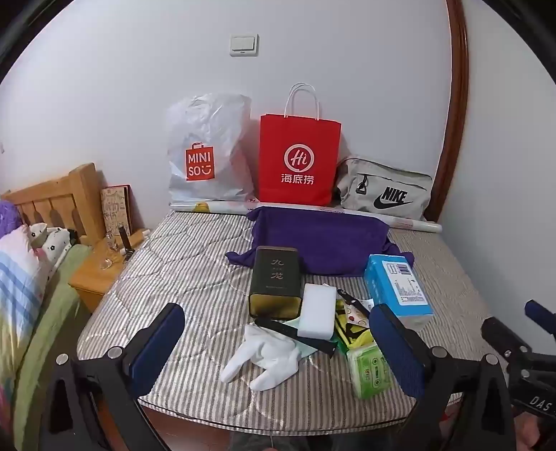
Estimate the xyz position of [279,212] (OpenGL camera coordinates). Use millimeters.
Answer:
(3, 34, -594)

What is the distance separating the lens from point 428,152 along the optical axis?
0.694 m

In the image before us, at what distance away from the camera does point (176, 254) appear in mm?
460

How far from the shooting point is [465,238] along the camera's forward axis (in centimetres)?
60.0

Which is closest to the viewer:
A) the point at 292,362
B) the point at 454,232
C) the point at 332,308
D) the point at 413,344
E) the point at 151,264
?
the point at 413,344

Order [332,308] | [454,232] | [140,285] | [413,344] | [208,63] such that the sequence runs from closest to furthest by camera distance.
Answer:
[413,344]
[332,308]
[140,285]
[208,63]
[454,232]

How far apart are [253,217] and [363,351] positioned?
436 mm

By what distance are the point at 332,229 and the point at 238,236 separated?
0.824 feet

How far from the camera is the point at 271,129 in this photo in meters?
0.573

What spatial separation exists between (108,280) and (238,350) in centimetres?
59.8

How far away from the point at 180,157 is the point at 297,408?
633 millimetres

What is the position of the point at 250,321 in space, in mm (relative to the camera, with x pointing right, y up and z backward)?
(-46, -156, -333)

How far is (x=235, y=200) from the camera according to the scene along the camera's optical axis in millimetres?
625

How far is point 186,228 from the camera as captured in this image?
0.551m

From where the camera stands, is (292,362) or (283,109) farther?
(283,109)

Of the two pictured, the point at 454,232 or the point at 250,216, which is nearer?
the point at 250,216

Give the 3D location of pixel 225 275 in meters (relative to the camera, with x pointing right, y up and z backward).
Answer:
(-0.104, -0.098, -0.422)

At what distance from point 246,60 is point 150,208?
0.674 m

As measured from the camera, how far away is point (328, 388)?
238 millimetres

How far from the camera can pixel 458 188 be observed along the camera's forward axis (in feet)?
2.112

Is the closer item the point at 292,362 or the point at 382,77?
the point at 292,362

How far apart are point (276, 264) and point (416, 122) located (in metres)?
0.744

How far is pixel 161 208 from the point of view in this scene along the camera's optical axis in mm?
814
